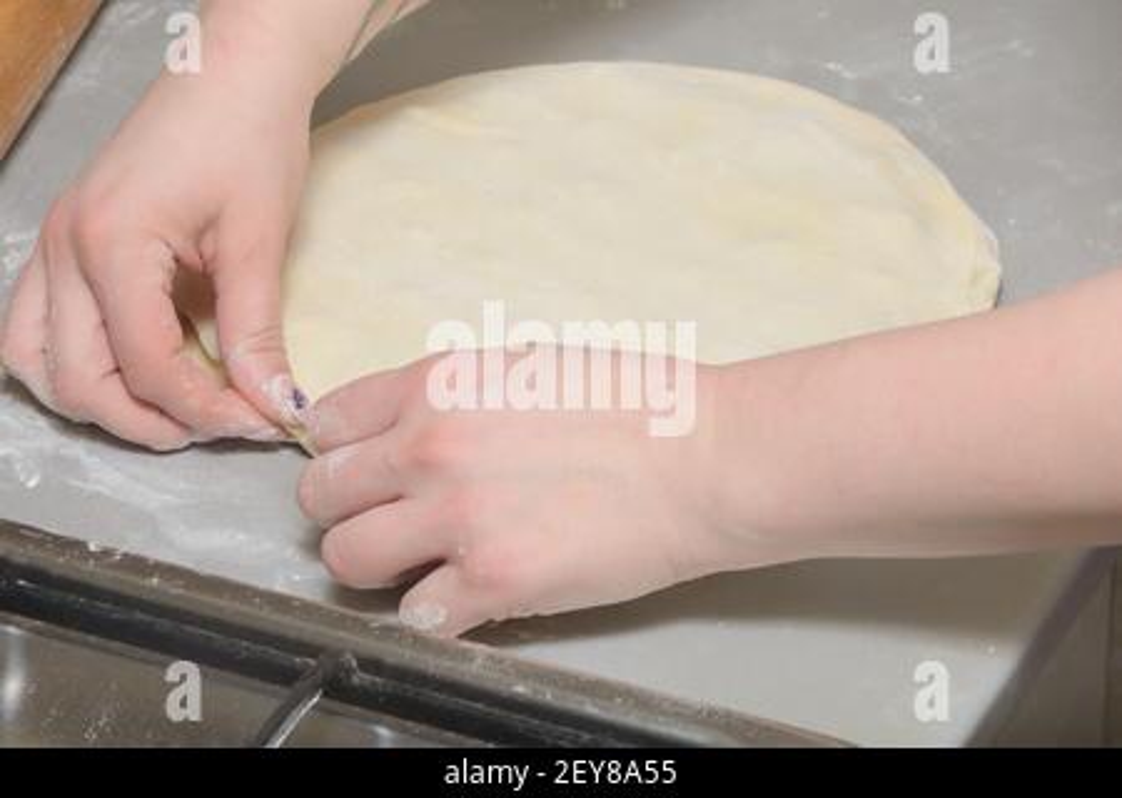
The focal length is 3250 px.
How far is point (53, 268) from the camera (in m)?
1.077
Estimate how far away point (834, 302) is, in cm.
108.8
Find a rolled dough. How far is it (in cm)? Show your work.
Pixel: (619, 220)
Edges: (193, 310), (971, 213)
Size in the image = sqrt((971 - 193)**2 + (310 - 213)**2) = 784 px
Physical size ~ 27.0 cm
Distance from the camera = focal length * physical size / size in the image = 3250 * 27.0 / 784 = 111.9 cm
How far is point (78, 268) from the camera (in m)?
1.069
